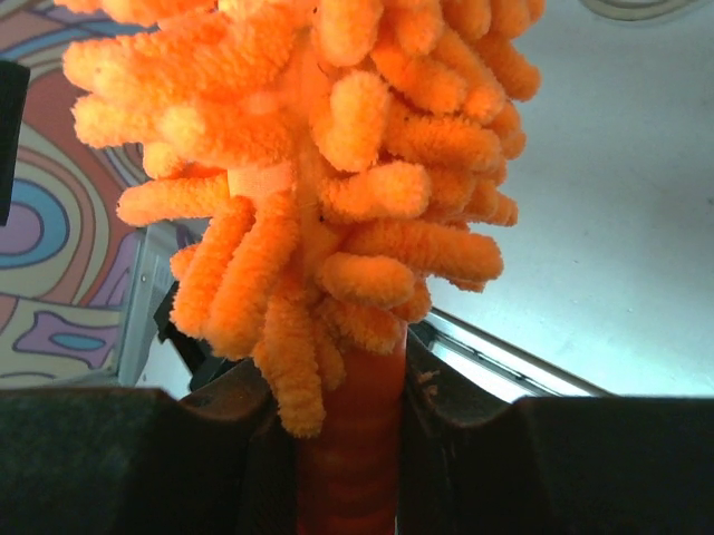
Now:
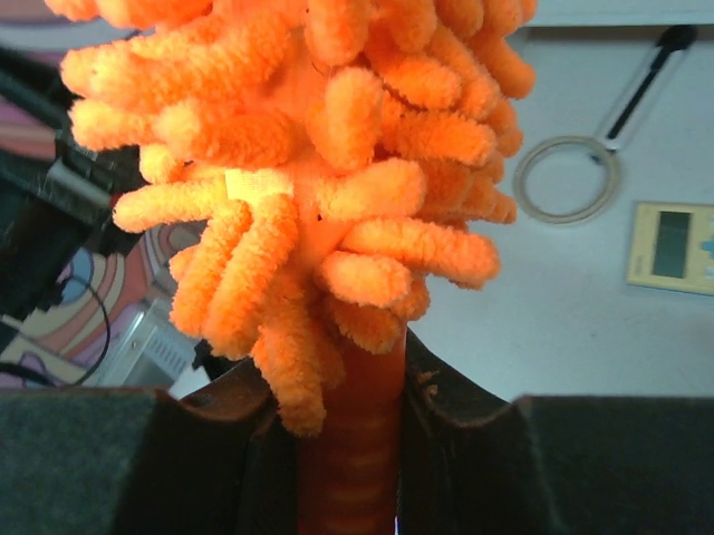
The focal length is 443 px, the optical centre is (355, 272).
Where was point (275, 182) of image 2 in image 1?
moved
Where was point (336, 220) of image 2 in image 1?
moved
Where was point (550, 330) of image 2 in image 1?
[635, 207]
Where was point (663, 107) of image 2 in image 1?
out of view
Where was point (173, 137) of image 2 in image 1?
moved
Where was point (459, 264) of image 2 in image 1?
moved
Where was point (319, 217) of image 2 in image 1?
moved
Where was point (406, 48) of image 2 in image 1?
moved
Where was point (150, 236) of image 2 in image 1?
[116, 155]
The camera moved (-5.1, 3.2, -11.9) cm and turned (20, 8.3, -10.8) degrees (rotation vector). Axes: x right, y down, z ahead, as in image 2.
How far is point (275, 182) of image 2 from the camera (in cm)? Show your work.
Same point in image 1: it moved, so can't triangulate
Estimated depth ≈ 7.4 cm
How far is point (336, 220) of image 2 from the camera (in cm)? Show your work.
Same point in image 1: it moved, so can't triangulate
Estimated depth ≈ 7.5 cm
